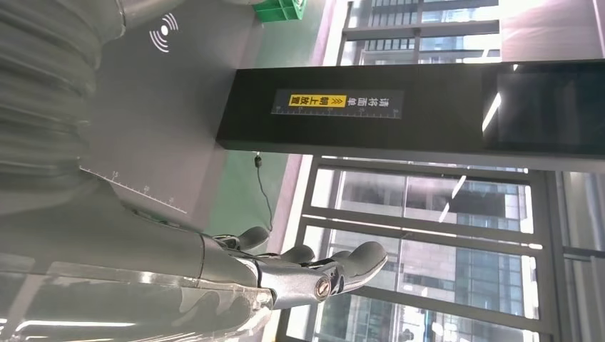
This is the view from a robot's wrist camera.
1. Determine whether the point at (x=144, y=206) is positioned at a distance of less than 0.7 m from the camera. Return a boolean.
True
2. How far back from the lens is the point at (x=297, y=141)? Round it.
~0.45 m.
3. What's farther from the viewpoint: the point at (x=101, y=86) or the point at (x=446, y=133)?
The point at (x=446, y=133).
